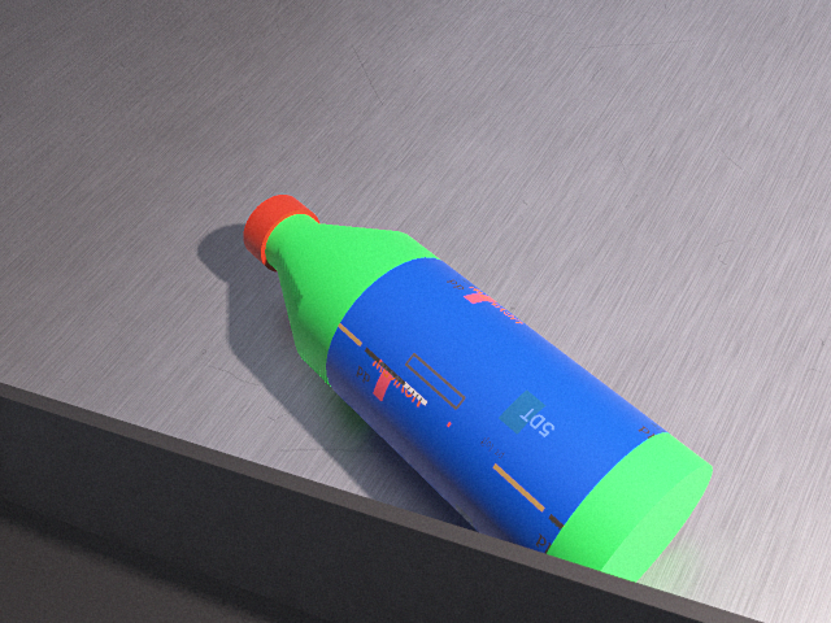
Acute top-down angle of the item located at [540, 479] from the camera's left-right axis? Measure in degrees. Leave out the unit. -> 48
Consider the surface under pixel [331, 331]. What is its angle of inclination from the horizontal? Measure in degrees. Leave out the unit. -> 47
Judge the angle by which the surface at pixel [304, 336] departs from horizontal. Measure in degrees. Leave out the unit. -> 67
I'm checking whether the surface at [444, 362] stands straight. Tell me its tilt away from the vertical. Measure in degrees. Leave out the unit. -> 75
